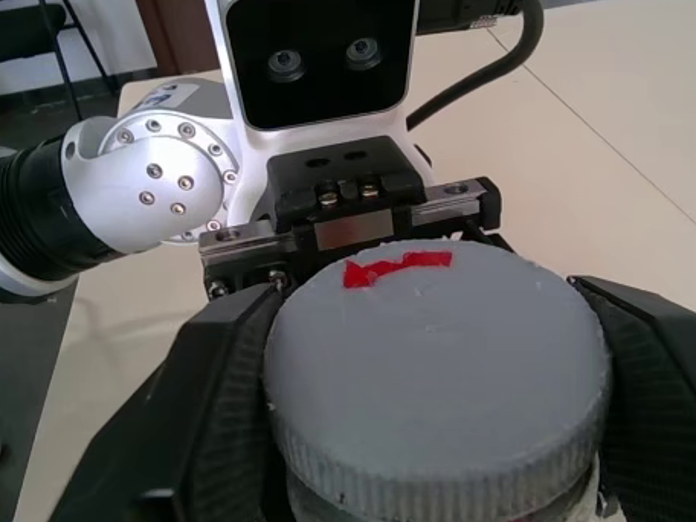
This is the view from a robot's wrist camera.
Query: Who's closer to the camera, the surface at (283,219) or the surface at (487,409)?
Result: The surface at (487,409)
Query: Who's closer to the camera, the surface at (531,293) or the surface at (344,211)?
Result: The surface at (531,293)
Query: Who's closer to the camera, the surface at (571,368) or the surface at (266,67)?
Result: The surface at (571,368)
